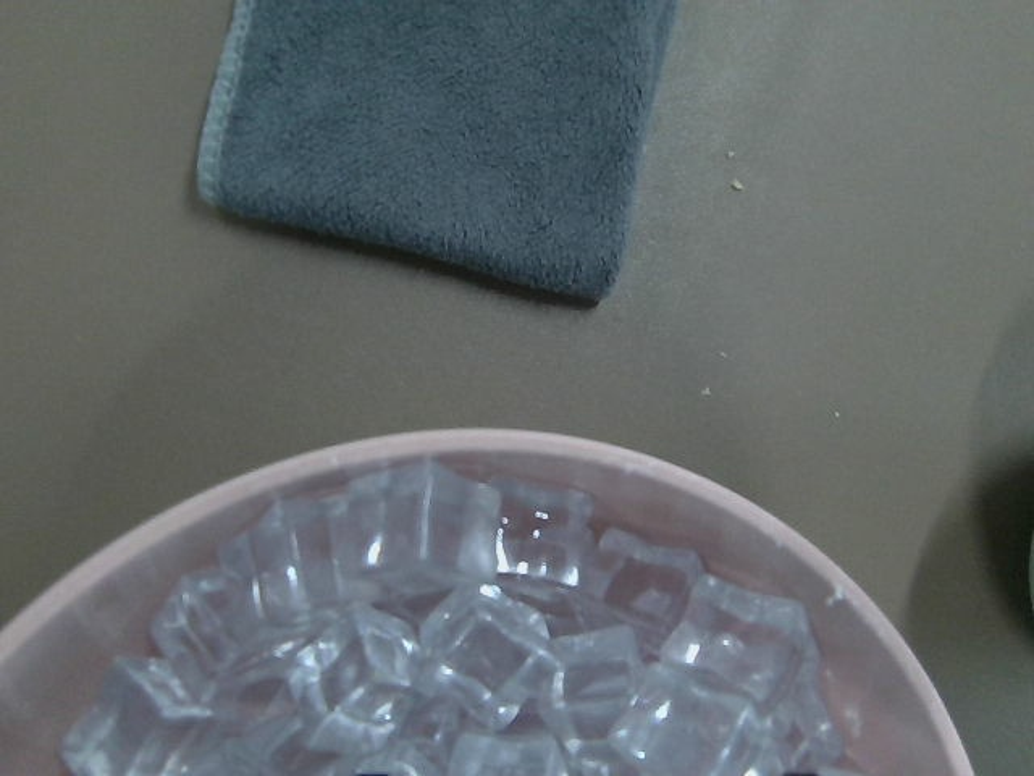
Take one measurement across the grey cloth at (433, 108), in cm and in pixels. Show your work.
Actual size ≈ 12.0 cm
Edge pixels: (220, 63), (637, 151)
Size in the image = √((637 − 220)² + (151 − 63)²) = 426 px
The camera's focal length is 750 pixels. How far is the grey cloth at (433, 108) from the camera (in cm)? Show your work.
Distance from the camera = focal length × actual size ÷ size in the image = 750 × 12.0 ÷ 426 = 21.1 cm
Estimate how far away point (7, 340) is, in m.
0.203
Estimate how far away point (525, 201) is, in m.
0.220
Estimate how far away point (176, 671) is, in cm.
15.7
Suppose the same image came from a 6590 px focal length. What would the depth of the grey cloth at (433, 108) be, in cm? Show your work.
Distance from the camera = focal length × actual size ÷ size in the image = 6590 × 12.0 ÷ 426 = 185.6 cm
